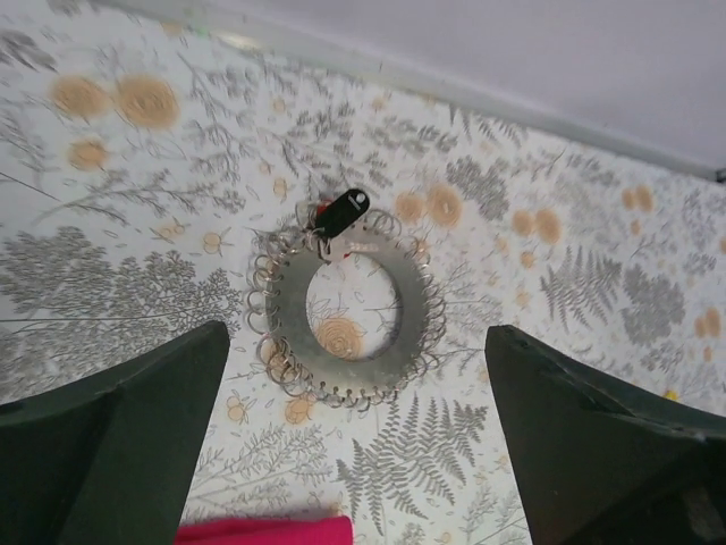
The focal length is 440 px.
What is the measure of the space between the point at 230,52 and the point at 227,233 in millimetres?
144

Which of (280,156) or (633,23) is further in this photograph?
(633,23)

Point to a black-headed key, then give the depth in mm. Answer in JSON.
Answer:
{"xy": [343, 212], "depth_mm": 337}

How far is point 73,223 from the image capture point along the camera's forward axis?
0.889 feet

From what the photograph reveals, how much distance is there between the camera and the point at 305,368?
32.2 cm

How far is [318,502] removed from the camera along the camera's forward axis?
1.044 ft

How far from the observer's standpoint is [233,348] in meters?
0.306

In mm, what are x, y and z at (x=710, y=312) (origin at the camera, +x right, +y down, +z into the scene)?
(507, 50, 641)

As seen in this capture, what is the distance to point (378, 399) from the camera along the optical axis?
0.355 metres

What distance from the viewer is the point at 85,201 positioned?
0.905 feet

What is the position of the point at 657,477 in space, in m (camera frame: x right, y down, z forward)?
(0.043, 0.030, 0.065)

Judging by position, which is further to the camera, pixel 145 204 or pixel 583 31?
pixel 583 31

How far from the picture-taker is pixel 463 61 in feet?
1.416

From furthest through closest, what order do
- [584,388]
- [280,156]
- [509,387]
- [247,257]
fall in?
[280,156], [247,257], [509,387], [584,388]

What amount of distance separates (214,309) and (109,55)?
187mm

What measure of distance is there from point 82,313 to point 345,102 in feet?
0.858

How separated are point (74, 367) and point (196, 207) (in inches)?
4.98

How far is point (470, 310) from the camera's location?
41.6 cm

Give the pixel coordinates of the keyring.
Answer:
[414,307]
